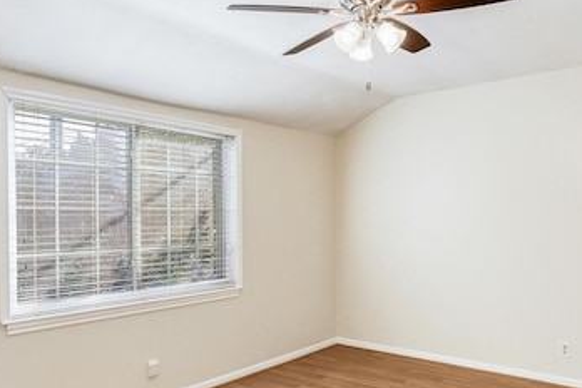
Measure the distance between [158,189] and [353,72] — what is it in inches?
68.6

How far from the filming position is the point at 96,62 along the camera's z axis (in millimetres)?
3020

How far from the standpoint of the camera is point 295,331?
4.68 meters

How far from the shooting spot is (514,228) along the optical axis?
4.14 m

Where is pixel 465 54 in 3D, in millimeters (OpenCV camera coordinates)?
(1224, -965, 3642)

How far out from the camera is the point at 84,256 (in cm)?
317

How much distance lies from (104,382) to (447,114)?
3.51 metres

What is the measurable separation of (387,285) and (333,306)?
2.21 ft

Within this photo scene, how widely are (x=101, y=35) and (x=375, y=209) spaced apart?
302 centimetres

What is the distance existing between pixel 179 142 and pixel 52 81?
103cm

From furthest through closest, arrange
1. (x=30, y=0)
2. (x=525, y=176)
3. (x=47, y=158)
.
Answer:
(x=525, y=176) → (x=47, y=158) → (x=30, y=0)

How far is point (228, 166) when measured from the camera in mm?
4212

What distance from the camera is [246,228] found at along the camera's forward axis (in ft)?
14.0

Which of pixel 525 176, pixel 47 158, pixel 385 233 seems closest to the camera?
pixel 47 158

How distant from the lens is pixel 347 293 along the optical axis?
5128 mm

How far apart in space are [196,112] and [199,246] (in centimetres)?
104

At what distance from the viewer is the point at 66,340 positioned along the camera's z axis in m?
2.98

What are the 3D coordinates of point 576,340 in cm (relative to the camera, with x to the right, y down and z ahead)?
(219, 113, 379)

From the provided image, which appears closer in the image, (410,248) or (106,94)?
(106,94)

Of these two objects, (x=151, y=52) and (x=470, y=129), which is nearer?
(x=151, y=52)

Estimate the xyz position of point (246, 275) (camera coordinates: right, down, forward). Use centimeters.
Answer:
(-38, 70, 423)

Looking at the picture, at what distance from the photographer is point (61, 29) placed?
8.84ft

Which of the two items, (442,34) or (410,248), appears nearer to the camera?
(442,34)
